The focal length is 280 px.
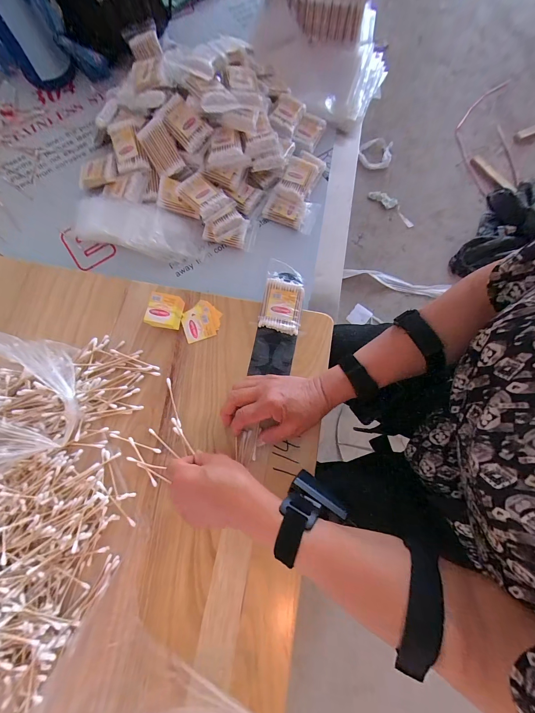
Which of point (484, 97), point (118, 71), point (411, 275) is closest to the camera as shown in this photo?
point (118, 71)

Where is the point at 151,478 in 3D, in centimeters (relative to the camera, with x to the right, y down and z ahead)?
(-15.0, 15.7, 36.1)

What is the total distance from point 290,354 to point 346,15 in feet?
2.472

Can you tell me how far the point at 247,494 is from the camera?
28.9 cm

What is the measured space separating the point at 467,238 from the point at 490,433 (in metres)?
1.170

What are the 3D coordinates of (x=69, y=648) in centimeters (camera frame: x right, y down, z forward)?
(-21.6, 31.7, 30.4)

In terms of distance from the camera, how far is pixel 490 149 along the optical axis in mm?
1129

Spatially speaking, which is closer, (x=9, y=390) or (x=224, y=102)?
(x=9, y=390)

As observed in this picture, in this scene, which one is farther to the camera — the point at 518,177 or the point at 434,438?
the point at 518,177

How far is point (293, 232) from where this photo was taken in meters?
0.509

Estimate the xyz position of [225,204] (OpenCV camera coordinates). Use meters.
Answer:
(-0.072, -0.259, 0.476)

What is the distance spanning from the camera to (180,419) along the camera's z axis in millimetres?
381

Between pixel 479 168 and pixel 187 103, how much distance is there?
123.6 cm

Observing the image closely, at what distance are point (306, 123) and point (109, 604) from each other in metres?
0.824

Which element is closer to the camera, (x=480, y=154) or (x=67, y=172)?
(x=67, y=172)

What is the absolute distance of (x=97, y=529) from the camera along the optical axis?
34.1cm

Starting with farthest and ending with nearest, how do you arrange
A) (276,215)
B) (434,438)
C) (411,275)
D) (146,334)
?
(411,275), (276,215), (146,334), (434,438)

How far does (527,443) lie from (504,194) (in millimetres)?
1343

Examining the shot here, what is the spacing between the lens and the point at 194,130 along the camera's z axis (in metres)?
0.464

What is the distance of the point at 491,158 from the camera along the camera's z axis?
1.131 meters

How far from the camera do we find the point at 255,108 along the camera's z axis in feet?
1.555

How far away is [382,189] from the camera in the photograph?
1.076 metres

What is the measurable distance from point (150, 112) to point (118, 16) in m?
0.243
